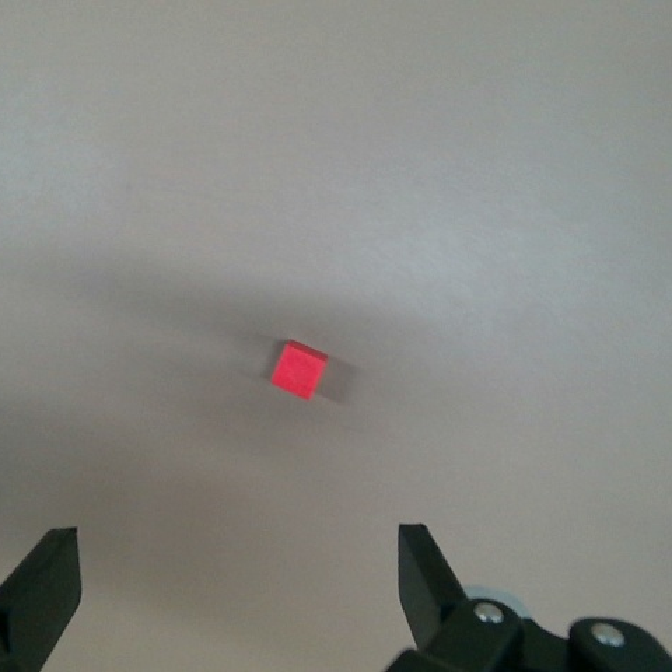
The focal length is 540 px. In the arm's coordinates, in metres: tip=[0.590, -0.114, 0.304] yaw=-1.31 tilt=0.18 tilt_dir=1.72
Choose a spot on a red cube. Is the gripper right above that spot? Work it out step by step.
Red cube: at (301, 364)
Going straight down, the gripper lands at: (319, 378)
Error right in the picture ≈ -0.015 m
Error up in the picture ≈ 0.011 m
Picture right, in the arm's axes = (cos(yaw), sin(yaw)) = (cos(-1.31), sin(-1.31)) = (0.258, -0.966)
Picture up, in the arm's axes = (-sin(yaw), cos(yaw)) = (0.966, 0.258)
Move = error right × picture right + error up × picture up = -0.015 × (0.258, -0.966) + 0.011 × (0.966, 0.258) = (0.007, 0.017) m
New position = tip + move = (0.590, -0.114) + (0.007, 0.017) = (0.597, -0.097) m
Length of the move = √(0.007² + 0.017²) = 0.018 m
Lined up (within 0.02 m)? 0.018 < 0.02, so yes
